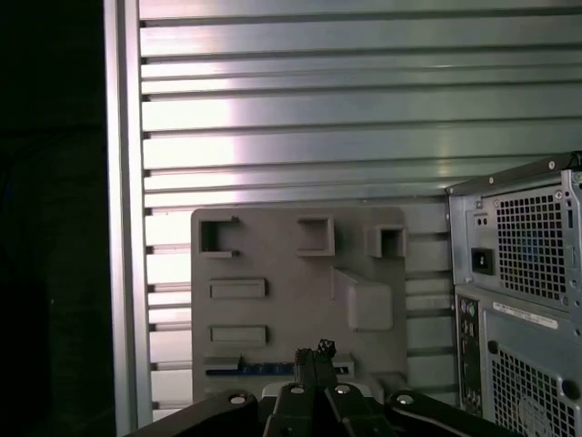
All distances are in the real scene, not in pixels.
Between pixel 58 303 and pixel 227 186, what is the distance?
1090 mm

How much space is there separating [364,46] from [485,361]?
328mm

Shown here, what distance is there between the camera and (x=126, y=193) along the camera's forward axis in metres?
0.37

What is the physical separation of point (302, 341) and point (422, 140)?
0.798ft

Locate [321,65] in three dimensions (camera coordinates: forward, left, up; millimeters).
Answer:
(379, -34, 167)

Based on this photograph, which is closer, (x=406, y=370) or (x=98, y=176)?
(x=406, y=370)

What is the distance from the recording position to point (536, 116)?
38.3 cm

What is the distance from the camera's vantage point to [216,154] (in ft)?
1.23

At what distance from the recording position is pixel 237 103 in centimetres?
37.7

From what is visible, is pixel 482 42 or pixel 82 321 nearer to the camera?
pixel 482 42

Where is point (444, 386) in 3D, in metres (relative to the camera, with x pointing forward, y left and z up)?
(0.370, -0.160, -0.169)

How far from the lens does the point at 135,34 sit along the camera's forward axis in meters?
0.38

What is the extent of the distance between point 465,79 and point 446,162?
0.09 m

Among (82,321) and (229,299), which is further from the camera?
(82,321)

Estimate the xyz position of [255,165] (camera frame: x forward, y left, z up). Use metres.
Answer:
(0.376, 0.036, 0.061)

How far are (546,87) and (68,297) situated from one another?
1.32 m

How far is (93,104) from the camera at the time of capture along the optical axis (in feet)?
3.86

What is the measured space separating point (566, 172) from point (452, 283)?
186 millimetres

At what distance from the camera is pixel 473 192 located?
33.7cm

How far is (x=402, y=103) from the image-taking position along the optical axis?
379 mm

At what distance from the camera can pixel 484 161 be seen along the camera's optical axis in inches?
14.93
